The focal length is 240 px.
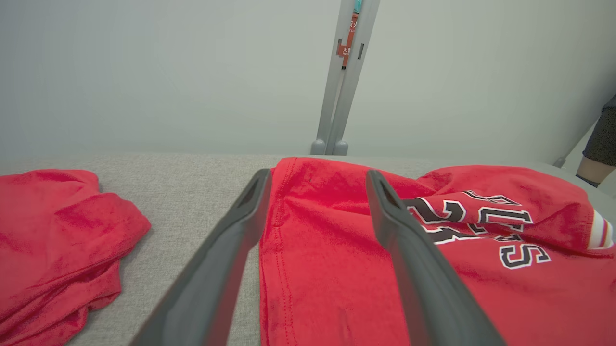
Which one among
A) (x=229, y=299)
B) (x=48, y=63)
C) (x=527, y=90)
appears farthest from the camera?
(x=527, y=90)

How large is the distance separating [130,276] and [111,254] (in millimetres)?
22

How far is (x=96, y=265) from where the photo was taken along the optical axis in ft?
0.506

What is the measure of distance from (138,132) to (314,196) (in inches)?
21.47

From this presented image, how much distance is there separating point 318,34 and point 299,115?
194 mm

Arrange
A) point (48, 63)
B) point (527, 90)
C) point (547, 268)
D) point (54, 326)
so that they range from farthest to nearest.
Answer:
1. point (527, 90)
2. point (48, 63)
3. point (547, 268)
4. point (54, 326)

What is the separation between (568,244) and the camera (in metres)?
0.231

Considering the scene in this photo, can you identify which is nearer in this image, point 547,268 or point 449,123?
point 547,268

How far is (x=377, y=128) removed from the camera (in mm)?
680

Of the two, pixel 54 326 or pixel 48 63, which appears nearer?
pixel 54 326

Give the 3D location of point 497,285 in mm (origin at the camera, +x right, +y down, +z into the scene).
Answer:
(169, 107, 202)

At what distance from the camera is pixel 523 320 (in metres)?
0.180

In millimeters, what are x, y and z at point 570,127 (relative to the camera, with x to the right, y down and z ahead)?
(959, -138, 811)

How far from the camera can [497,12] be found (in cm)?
54.4

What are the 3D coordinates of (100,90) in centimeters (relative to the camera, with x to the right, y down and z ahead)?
(-45.6, -16.6, 50.2)

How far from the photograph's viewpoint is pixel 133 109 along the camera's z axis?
53.8cm

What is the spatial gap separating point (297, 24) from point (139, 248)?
0.491 meters

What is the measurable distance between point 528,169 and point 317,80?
1.428ft

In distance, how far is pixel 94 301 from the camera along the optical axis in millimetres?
144

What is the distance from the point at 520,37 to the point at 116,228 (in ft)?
2.967

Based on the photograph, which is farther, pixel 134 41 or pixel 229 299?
pixel 134 41

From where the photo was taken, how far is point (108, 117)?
1.764ft

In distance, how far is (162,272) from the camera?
17.8 centimetres
